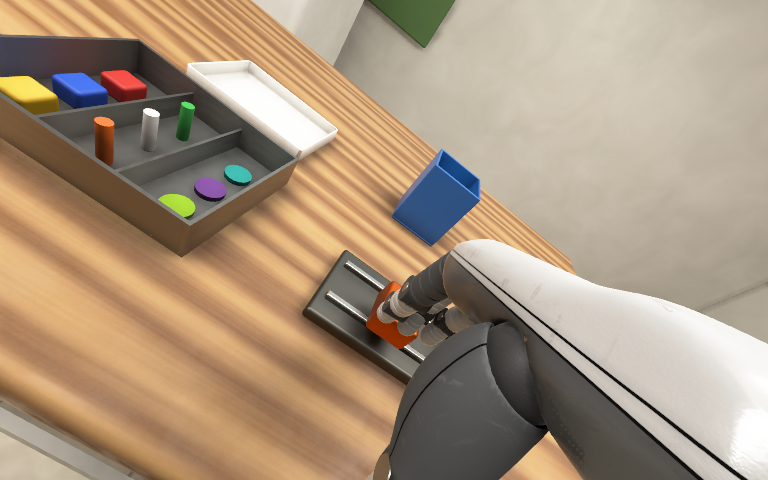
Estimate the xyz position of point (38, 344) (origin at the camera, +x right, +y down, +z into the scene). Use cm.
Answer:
(-23.9, 7.2, 20.4)

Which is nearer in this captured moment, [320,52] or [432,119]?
[320,52]

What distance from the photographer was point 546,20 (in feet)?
6.18

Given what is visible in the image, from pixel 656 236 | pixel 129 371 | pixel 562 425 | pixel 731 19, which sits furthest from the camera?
pixel 656 236

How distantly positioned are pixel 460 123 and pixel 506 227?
5.556 feet

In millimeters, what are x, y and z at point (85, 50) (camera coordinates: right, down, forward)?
(-353, -224, 348)

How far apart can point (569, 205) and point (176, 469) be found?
2.84 meters

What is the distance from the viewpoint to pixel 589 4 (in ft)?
5.89

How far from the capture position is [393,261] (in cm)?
48.6

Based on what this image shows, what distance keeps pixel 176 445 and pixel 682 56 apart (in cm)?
284.7

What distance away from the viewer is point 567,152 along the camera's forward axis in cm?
224.6

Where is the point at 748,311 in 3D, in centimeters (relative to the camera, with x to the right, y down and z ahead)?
(289.7, 56.8, 233.9)

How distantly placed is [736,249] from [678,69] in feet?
4.99

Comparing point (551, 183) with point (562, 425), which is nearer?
point (562, 425)

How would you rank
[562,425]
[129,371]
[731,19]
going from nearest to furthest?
[562,425]
[129,371]
[731,19]

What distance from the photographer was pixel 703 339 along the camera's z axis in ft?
0.20

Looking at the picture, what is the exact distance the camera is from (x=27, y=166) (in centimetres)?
27.0

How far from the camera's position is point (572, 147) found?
7.282 ft

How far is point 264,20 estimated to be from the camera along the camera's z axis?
2.836ft

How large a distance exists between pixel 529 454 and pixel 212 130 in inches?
24.84

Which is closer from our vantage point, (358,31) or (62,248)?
(62,248)

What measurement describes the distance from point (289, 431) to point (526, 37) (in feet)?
8.19

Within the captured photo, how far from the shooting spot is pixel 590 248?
8.500 feet
